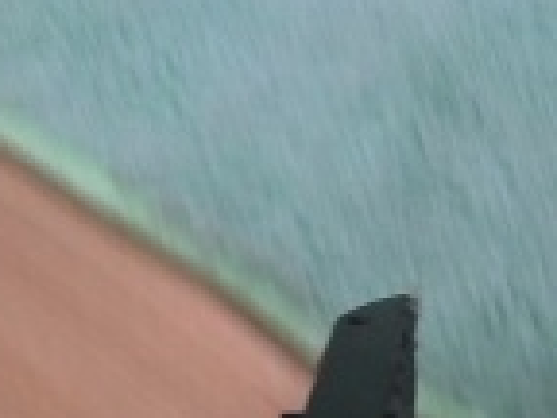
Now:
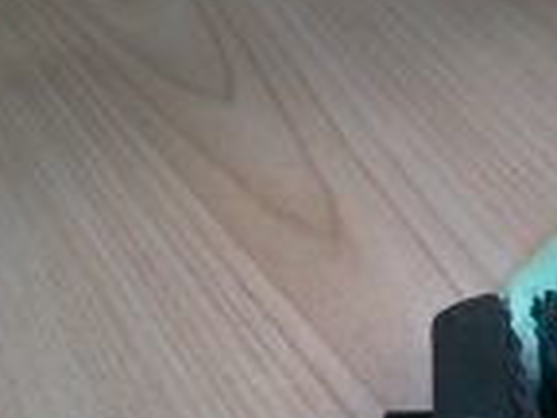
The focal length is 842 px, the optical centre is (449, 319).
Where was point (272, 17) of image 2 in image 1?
out of view
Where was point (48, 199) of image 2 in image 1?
out of view
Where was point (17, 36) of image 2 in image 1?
out of view
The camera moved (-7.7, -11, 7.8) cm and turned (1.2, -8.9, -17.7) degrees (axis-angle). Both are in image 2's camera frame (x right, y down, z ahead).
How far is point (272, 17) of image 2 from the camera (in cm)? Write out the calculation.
In image 1: out of view, so can't triangulate
Estimated depth ≈ 16.8 cm
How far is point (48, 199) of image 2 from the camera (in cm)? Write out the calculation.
In image 1: out of view, so can't triangulate
Estimated depth ≈ 14.5 cm
